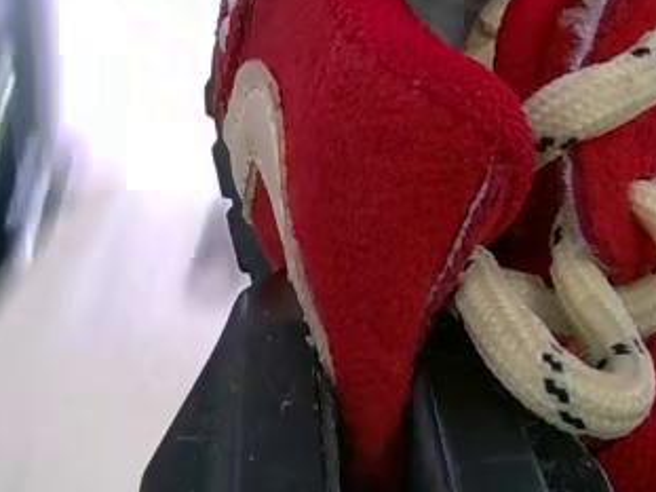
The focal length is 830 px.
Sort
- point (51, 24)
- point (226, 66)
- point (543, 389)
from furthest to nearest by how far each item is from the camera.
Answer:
point (51, 24), point (226, 66), point (543, 389)

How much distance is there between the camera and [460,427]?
6.5 cm

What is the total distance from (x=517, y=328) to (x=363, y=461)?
0.054 feet

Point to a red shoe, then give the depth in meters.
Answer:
(399, 121), 0.065 meters

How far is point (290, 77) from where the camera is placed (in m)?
0.08

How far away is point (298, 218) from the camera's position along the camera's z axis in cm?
7.2

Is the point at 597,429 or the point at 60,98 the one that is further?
the point at 60,98

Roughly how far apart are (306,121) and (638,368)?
0.114ft

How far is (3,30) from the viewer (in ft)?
2.69

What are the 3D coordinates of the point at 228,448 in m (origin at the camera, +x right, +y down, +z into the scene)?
(-0.007, 0.015, 0.062)

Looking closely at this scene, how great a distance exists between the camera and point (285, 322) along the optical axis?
0.241 ft

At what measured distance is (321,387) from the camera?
0.224 feet

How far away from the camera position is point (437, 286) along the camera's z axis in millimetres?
67

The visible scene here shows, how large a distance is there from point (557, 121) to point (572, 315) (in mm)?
17

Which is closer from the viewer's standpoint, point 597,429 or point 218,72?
point 597,429

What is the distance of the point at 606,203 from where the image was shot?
78mm

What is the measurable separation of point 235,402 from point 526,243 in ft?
0.10

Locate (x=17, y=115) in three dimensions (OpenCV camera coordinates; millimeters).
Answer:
(-331, -141, 861)
